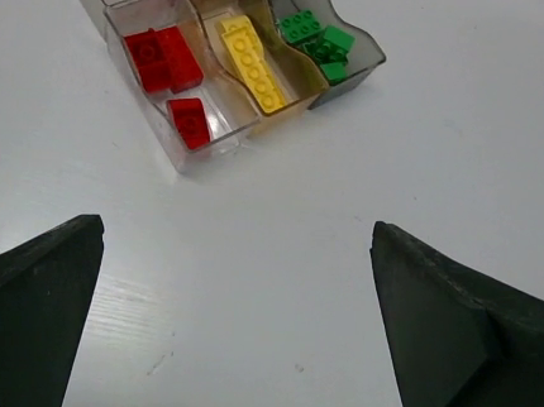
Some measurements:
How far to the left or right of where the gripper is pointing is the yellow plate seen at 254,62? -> right by 0.4 centimetres
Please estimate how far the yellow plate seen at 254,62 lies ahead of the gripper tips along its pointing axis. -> 33.3 centimetres
